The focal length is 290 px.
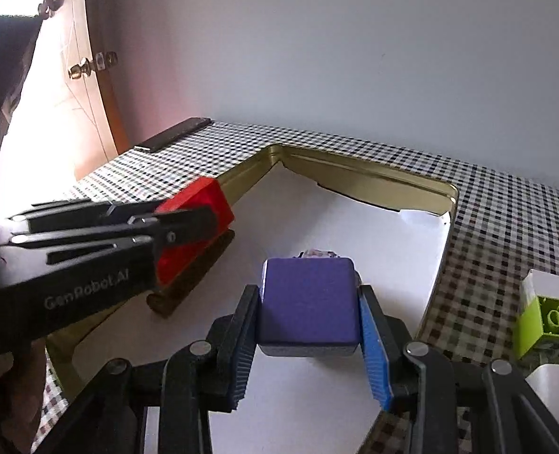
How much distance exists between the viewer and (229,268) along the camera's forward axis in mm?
221

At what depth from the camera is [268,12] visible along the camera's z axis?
1.274 ft

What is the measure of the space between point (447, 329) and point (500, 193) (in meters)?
0.214

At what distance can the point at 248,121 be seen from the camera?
55.4 cm

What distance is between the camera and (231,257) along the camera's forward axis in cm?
22.9

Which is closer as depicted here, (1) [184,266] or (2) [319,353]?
(2) [319,353]

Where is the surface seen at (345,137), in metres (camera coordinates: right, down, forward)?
(0.101, -0.140, 0.428)

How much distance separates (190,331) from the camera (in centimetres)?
17.9

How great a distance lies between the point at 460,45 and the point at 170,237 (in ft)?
1.270

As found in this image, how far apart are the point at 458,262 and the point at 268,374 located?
169 millimetres

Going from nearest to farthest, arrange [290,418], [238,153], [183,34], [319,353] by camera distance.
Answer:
[319,353] < [290,418] < [238,153] < [183,34]

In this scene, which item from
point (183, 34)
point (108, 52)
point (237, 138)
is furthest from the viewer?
point (108, 52)

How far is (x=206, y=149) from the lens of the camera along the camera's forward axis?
0.444m

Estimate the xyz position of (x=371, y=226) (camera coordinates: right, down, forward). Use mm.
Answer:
(79, 0, 242)

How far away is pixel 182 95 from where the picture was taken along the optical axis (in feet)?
2.058

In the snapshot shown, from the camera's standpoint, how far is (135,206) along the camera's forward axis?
0.470ft

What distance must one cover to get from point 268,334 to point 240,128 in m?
0.462

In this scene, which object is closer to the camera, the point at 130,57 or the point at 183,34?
the point at 183,34

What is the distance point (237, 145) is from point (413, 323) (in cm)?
36.7

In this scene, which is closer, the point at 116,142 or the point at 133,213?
the point at 133,213

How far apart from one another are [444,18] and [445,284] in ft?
1.070

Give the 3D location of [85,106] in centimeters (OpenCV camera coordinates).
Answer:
(-64.8, -38.4, 73.4)

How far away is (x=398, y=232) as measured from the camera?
9.10 inches
